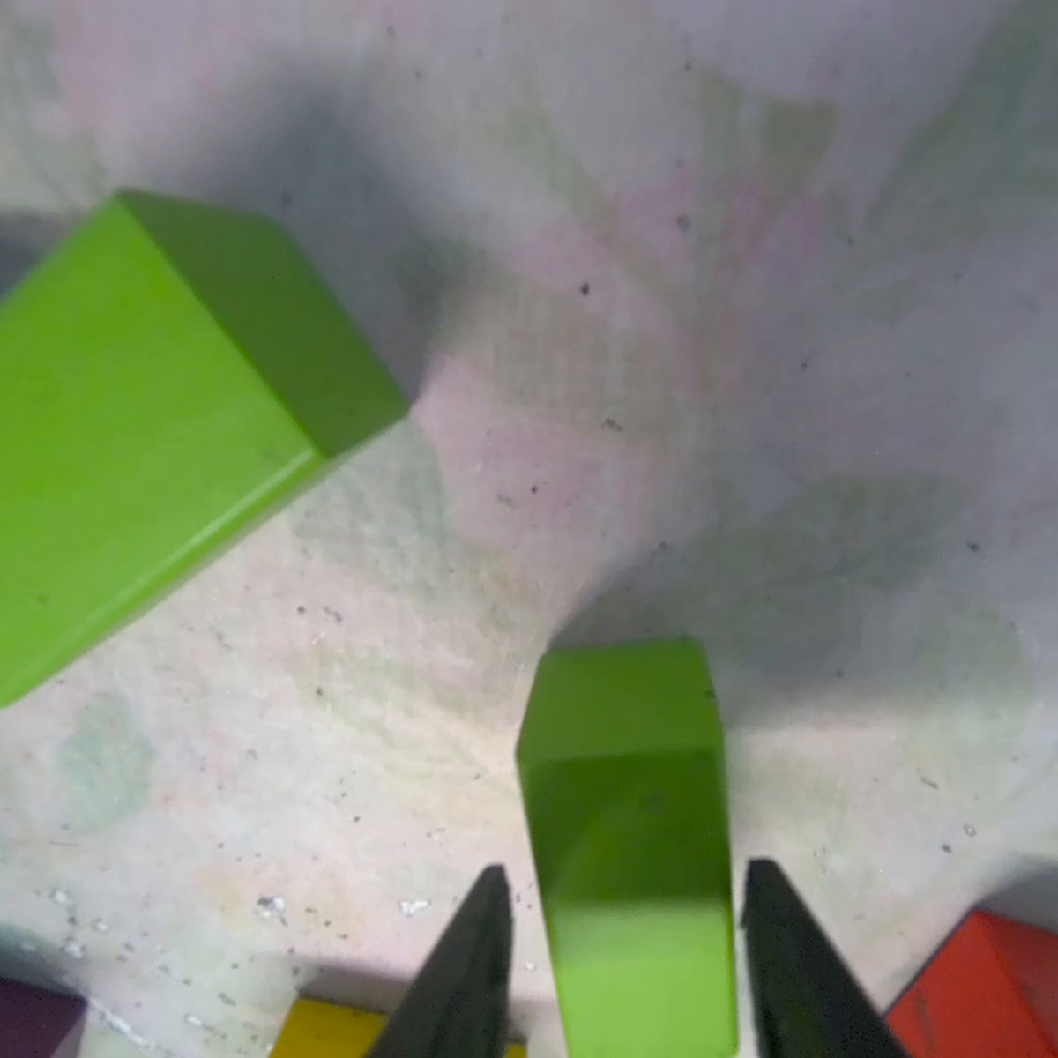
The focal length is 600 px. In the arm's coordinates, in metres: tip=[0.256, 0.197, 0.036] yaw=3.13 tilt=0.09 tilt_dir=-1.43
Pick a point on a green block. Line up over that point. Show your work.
Green block: at (622, 743)
Spot straight below the gripper: (614, 879)
Error right in the picture ≈ 0.001 m
Error up in the picture ≈ 0.027 m
Picture right, in the arm's axes = (cos(yaw), sin(yaw)) = (cos(3.13), sin(3.13)) = (-1.000, 0.012)
Picture up, in the arm's axes = (-sin(yaw), cos(yaw)) = (-0.012, -1.000)
Move = error right * picture right + error up * picture up = 0.001 * (-1.000, 0.012) + 0.027 * (-0.012, -1.000) = (-0.001, -0.027) m
Goal = tip + move = (0.256, 0.197) + (-0.001, -0.027) = (0.255, 0.170) m
Length of the move = sqrt((-0.001)^2 + (-0.027)^2) = 0.027 m
Lined up to begin with (within 0.02 m)? 0.027 >= 0.02, so no
